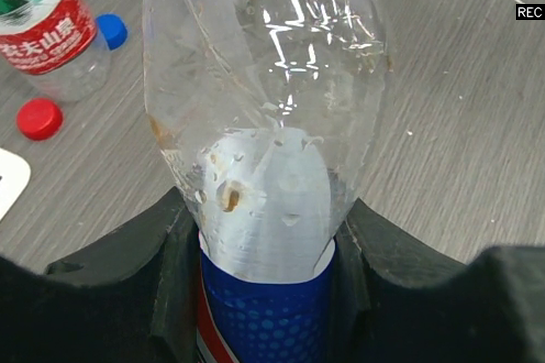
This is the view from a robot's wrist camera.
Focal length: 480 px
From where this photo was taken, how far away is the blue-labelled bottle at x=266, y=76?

8.1 cm

